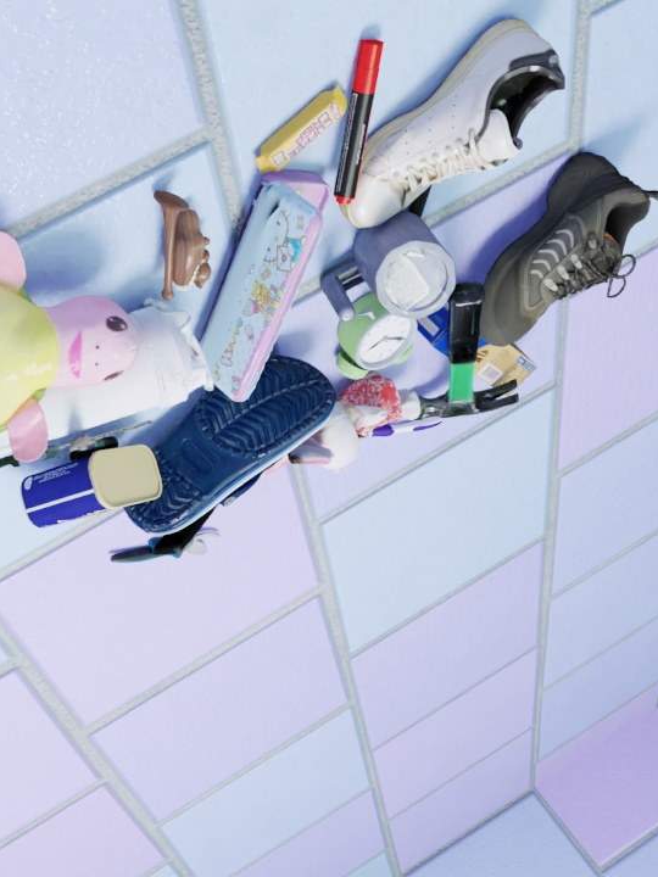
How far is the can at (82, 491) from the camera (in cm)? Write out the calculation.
Edge pixels: (22, 500), (159, 467)
Physical span parallel to the image plane ≈ 13.8 cm
Apparent span = √((159 - 22)² + (500 - 467)²) = 141 px
Focal length ≈ 1120 px
Distance from the camera = focal length × physical span / apparent span = 1120 × 13.8 / 141 = 109.6 cm
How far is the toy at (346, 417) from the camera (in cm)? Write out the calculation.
Edge pixels: (281, 461), (396, 385)
Physical span parallel to the image plane ≈ 15.6 cm
Apparent span = √((396 - 281)² + (461 - 385)²) = 138 px
Distance from the camera = focal length × physical span / apparent span = 1120 × 15.6 / 138 = 126.6 cm
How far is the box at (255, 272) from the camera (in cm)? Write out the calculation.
Edge pixels: (305, 171), (220, 391)
Physical span parallel to the image plane ≈ 22.3 cm
Apparent span = √((305 - 220)² + (391 - 171)²) = 236 px
Distance from the camera = focal length × physical span / apparent span = 1120 × 22.3 / 236 = 105.8 cm
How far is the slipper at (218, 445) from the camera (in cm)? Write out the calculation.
Edge pixels: (132, 523), (319, 370)
Physical span parallel to the image plane ≈ 25.6 cm
Apparent span = √((319 - 132)² + (523 - 370)²) = 242 px
Distance from the camera = focal length × physical span / apparent span = 1120 × 25.6 / 242 = 118.5 cm
